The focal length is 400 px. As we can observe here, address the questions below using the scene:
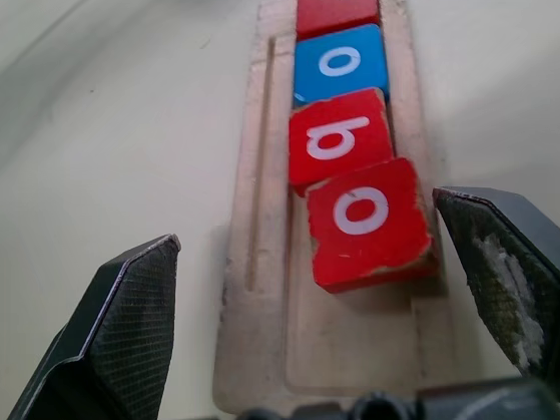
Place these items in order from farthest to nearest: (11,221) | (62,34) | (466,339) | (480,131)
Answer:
(62,34) → (11,221) → (480,131) → (466,339)

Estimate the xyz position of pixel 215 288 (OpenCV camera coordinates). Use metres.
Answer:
(-0.019, 0.023, 0.115)

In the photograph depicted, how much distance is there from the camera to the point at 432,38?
0.144 meters

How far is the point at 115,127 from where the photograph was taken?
16.6 cm

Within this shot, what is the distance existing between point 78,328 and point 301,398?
2.26 inches

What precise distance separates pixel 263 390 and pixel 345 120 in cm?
8.0

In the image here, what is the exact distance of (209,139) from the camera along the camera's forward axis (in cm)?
14.4

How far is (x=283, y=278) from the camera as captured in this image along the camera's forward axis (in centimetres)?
11.2

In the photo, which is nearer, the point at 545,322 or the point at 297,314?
the point at 545,322

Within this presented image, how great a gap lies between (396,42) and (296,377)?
0.395 ft

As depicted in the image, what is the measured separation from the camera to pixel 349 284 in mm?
98

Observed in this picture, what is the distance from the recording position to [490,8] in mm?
146

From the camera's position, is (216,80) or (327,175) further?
(216,80)

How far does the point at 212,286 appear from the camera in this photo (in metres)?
0.115

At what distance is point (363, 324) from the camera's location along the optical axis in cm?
10.1

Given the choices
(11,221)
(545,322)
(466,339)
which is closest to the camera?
(545,322)

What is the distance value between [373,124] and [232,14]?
0.103 metres

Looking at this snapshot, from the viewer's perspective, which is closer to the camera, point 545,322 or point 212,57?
point 545,322

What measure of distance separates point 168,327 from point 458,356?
0.221 feet

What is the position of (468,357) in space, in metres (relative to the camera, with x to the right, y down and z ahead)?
(0.044, 0.034, 0.092)

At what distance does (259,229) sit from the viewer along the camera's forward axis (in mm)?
121

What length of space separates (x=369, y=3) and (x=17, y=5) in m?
0.241

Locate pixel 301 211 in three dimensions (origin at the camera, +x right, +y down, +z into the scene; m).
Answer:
(0.006, 0.000, 0.121)
